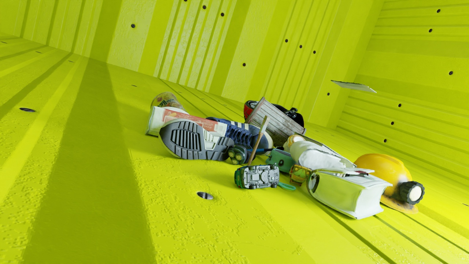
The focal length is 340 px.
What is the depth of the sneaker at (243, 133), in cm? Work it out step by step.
Edges: (206, 118), (270, 137)
Physical size across the view ≈ 20.4 cm
Apparent size = √((270 - 206)² + (137 - 118)²) = 67 px
Depth = focal length × physical size / apparent size = 340 × 20.4 / 67 = 103.5 cm
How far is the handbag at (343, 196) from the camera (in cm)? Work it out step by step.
Edges: (305, 182), (382, 208)
Physical size across the view ≈ 19.9 cm
Apparent size = √((382 - 305)² + (208 - 182)²) = 81 px
Depth = focal length × physical size / apparent size = 340 × 19.9 / 81 = 83.5 cm
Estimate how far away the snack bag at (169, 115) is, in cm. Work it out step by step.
Edges: (148, 120), (227, 126)
Physical size across the view ≈ 21.7 cm
Apparent size = √((227 - 148)² + (126 - 120)²) = 79 px
Depth = focal length × physical size / apparent size = 340 × 21.7 / 79 = 93.4 cm
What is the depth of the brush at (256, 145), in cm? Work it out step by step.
Edges: (267, 116), (248, 165)
Physical size across the view ≈ 13.8 cm
Apparent size = √((267 - 248)² + (165 - 116)²) = 53 px
Depth = focal length × physical size / apparent size = 340 × 13.8 / 53 = 88.5 cm
